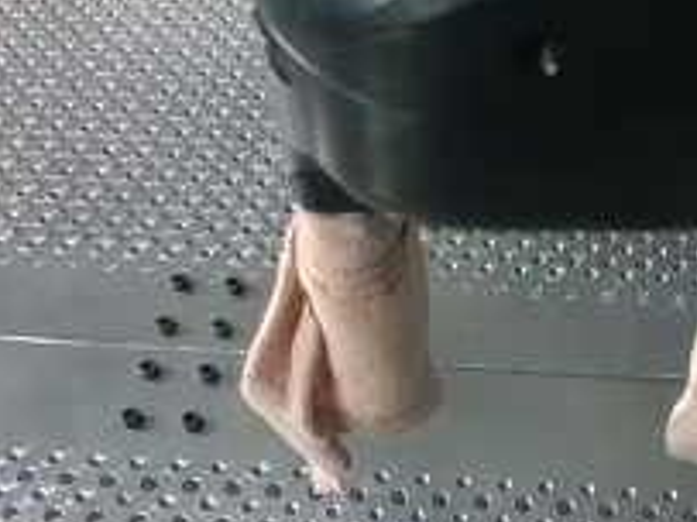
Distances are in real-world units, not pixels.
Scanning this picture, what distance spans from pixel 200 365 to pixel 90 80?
26.3 cm

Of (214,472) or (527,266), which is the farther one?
(527,266)

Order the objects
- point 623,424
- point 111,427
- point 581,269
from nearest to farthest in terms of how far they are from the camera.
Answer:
point 623,424 → point 111,427 → point 581,269

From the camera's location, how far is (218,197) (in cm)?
64.7

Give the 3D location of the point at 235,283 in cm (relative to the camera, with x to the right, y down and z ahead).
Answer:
(-6.2, 1.3, 59.7)

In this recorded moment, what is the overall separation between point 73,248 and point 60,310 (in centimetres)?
4.6

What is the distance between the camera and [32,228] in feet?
2.113

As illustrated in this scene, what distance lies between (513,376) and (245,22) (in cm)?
35.7

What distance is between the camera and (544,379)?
53.1 cm

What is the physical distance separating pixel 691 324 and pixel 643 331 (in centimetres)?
2.7

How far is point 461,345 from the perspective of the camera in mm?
552

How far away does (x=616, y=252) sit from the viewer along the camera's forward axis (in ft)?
1.917

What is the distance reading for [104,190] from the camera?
66.0cm

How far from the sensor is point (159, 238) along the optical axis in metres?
0.629

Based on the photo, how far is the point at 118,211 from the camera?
648 mm

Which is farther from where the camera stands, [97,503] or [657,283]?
[657,283]

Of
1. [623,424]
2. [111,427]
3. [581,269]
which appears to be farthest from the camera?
[581,269]

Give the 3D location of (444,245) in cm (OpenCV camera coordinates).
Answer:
(5.5, -0.9, 60.3)

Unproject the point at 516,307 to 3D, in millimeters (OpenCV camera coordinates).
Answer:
(91, 25, 565)

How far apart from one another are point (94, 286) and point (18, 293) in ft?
0.131

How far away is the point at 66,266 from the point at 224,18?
240mm

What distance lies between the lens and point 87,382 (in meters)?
0.563
